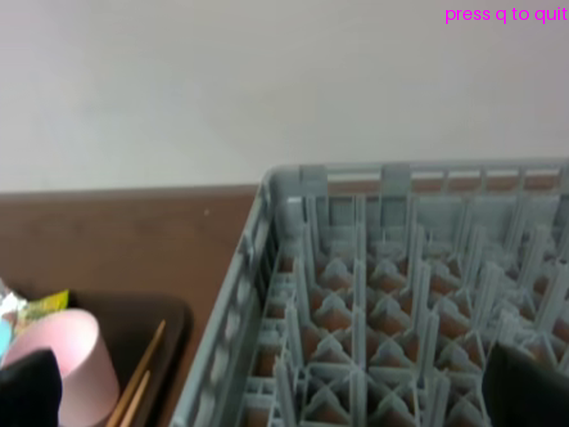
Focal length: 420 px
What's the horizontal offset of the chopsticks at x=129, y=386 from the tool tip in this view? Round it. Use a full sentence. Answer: Relative to the jaws, the side-to-side position of the chopsticks at x=129, y=386 is 13 cm to the left.
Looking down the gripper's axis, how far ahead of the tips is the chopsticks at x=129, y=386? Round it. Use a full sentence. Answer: Along the tool axis, the chopsticks at x=129, y=386 sits beyond the tool tip by 22 cm.
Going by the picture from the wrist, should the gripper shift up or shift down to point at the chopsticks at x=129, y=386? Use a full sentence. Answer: Per the wrist feed, pointing the jaws at the chopsticks at x=129, y=386 needs a move down.
